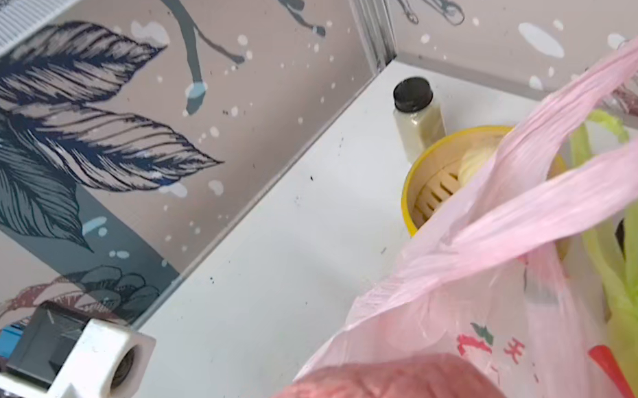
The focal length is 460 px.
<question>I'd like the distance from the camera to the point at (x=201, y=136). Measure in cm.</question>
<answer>about 63cm</answer>
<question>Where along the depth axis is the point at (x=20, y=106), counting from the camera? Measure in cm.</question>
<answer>about 49cm</answer>
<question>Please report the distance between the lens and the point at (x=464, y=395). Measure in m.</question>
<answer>about 0.08m</answer>
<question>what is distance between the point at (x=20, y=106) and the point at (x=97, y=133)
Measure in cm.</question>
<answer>about 7cm</answer>
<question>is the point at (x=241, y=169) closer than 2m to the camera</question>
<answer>yes</answer>
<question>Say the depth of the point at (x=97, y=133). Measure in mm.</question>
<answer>about 543mm</answer>
